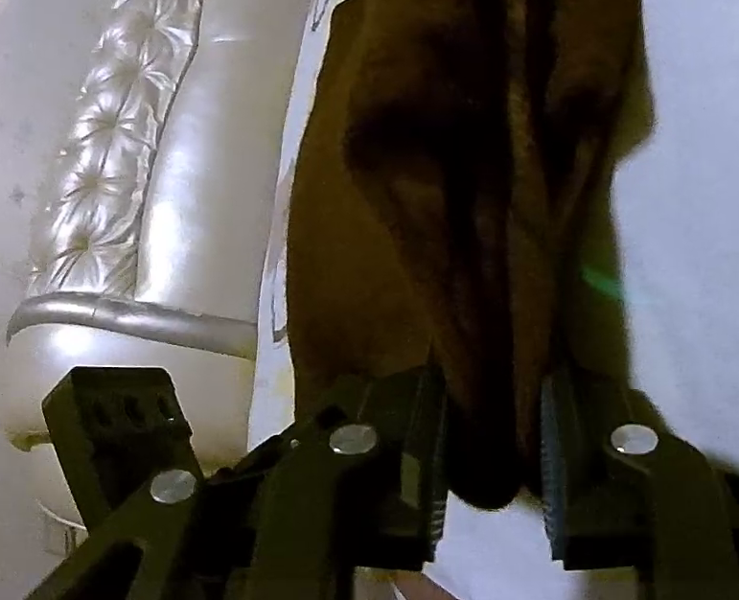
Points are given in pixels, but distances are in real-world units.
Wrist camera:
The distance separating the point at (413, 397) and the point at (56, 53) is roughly 1.691 m.
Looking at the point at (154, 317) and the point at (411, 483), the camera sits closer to the point at (411, 483).
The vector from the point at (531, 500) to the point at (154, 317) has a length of 1.028 m.
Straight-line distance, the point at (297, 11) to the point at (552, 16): 1.254 m.
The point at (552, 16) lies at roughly 0.113 m from the camera.
